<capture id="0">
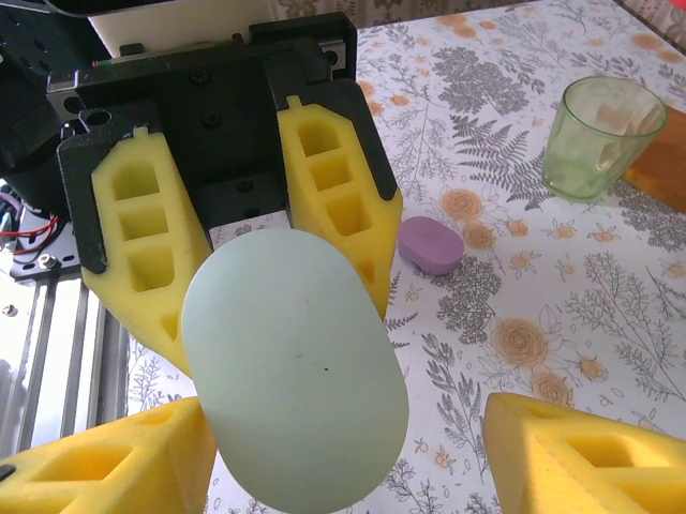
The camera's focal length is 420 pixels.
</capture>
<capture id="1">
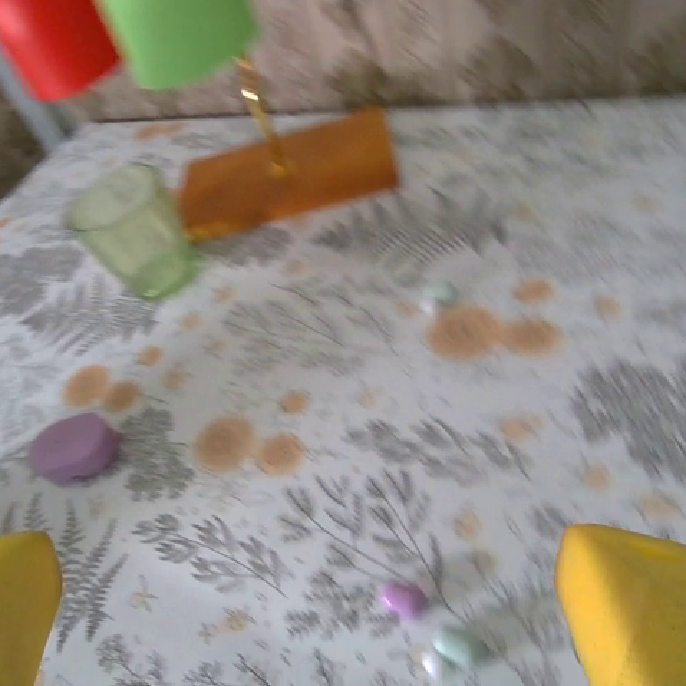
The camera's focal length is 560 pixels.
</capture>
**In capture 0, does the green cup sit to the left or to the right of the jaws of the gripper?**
Right.

